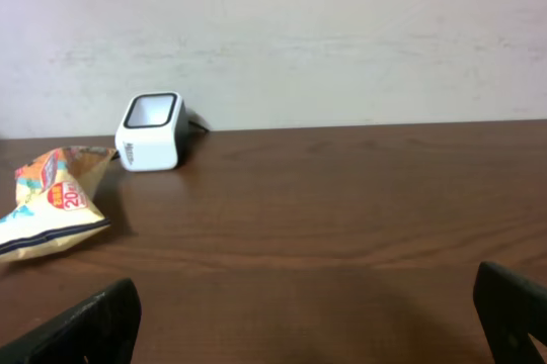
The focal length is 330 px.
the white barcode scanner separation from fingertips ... 44.0 centimeters
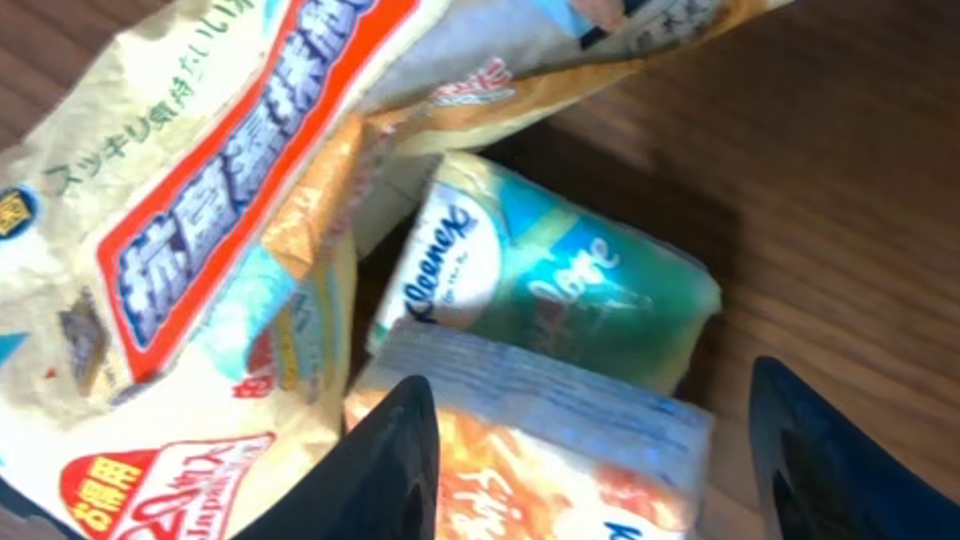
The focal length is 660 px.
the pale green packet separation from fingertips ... 6.1 centimeters
